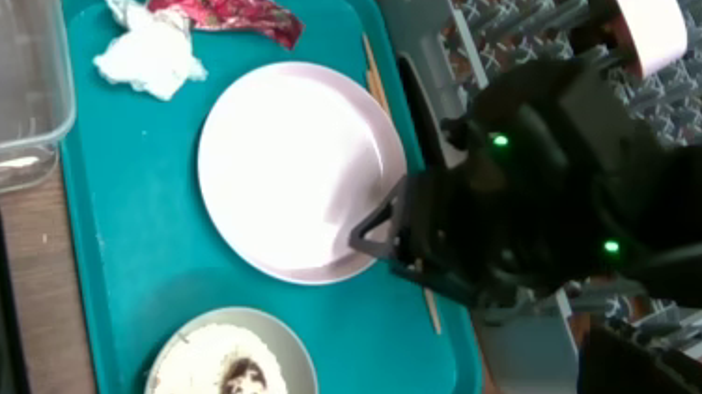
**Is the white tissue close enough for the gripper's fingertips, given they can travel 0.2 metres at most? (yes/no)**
No

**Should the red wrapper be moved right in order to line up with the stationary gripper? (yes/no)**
Yes

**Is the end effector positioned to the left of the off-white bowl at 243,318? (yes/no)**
No

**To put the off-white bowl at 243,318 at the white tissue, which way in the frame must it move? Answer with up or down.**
up

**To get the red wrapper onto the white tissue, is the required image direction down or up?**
down

